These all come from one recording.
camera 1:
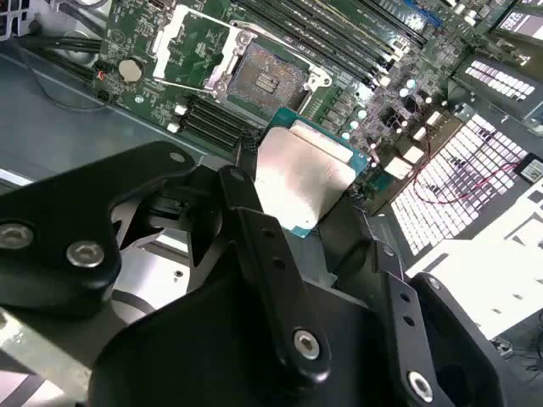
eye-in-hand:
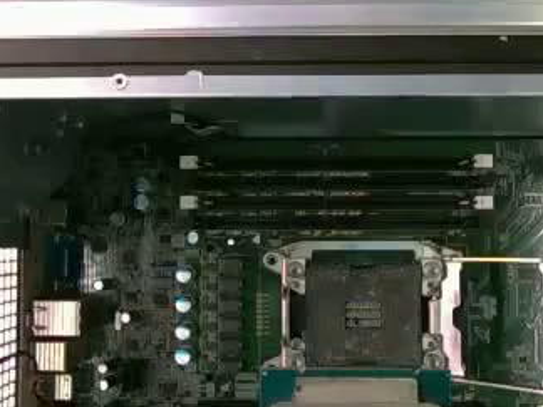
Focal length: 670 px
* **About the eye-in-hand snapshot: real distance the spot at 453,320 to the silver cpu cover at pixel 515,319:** 34mm
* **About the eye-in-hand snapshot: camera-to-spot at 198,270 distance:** 349mm
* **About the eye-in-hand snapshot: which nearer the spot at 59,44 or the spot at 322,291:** The spot at 59,44
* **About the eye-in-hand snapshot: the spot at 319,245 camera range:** 344mm
